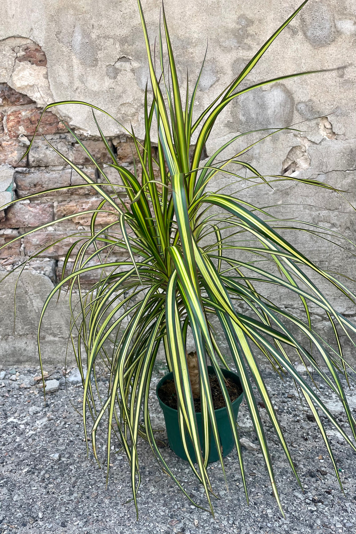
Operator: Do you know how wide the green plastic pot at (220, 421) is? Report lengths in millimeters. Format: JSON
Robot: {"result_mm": 227}
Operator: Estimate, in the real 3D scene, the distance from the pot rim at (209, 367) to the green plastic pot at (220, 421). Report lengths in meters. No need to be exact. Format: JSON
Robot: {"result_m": 0.20}
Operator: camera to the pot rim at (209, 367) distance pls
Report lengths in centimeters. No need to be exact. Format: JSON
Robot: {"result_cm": 143}
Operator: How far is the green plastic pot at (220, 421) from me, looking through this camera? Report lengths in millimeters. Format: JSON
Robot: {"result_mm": 1253}
